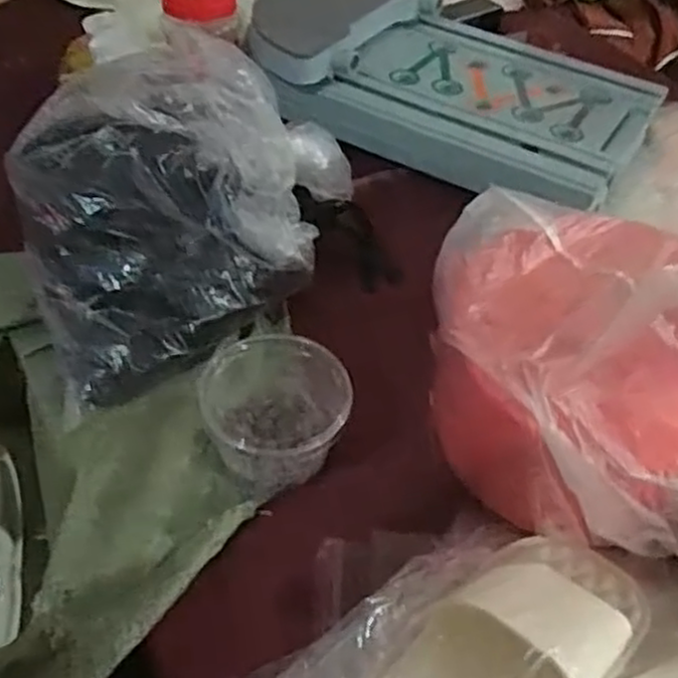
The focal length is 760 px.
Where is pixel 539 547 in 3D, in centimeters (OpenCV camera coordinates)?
(15.1, 15.7, 56.4)

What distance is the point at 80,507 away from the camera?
1.906 ft

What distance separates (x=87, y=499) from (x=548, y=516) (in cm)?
35.0

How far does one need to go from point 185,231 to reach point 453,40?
1.794 feet

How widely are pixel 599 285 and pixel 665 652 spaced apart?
26.5cm

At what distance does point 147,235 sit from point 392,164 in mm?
356

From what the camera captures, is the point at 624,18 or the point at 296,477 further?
the point at 624,18

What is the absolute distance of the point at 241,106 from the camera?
0.631 metres

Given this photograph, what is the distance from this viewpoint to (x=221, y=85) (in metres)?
0.617

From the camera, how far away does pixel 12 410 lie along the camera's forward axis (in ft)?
2.558

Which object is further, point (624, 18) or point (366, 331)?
point (624, 18)

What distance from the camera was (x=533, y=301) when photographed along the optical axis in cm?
58.2

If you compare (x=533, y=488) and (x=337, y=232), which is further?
(x=337, y=232)

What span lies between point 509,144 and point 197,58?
1.204 ft

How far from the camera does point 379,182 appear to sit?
88.8 centimetres

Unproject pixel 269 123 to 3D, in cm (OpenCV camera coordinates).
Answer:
(-6.2, -19.2, 67.4)

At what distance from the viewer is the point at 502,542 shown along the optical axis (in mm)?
568

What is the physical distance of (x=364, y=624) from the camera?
502 millimetres

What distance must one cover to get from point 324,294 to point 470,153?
8.81 inches

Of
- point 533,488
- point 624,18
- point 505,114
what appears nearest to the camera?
point 533,488

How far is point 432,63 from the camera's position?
93.3 centimetres

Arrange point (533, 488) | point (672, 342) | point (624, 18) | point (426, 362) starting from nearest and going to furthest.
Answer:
point (672, 342) → point (533, 488) → point (426, 362) → point (624, 18)

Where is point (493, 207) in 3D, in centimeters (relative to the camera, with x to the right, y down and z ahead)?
(13.3, -11.3, 65.1)
